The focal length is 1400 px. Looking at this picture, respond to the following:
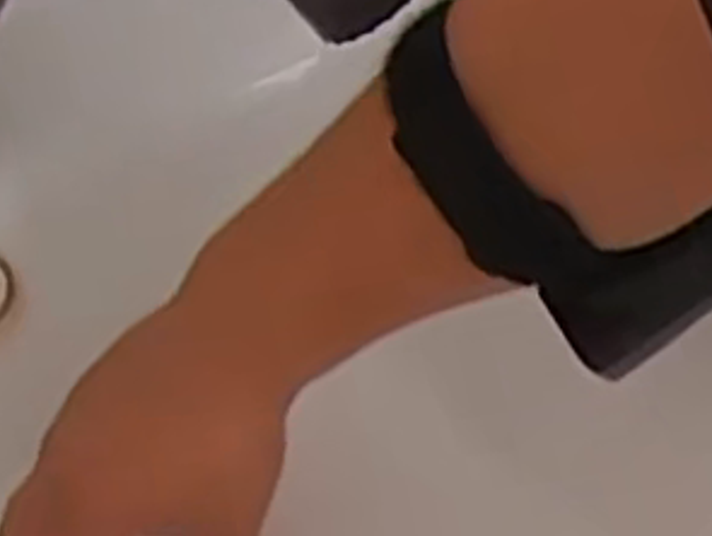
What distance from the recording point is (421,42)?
0.365 metres

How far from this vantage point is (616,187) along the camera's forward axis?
0.355 metres

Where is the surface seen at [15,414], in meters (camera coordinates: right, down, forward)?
(-0.125, 0.053, 0.509)

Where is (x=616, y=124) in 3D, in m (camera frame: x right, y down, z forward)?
(0.065, -0.036, 0.350)

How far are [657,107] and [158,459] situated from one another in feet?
0.561

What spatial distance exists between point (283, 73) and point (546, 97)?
0.211 meters

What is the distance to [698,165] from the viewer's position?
353 mm

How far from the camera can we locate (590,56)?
1.135ft

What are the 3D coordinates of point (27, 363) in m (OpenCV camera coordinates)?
(-0.120, 0.035, 0.509)

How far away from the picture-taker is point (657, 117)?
0.350 metres

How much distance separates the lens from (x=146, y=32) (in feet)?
1.708

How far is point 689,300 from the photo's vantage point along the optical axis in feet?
1.294

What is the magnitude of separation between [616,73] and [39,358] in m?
0.257

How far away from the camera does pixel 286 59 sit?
1.767 ft

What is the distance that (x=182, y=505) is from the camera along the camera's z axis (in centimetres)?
40.6

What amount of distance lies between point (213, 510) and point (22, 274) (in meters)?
0.140

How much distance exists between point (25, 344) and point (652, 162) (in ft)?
0.836

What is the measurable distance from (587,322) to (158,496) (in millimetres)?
132
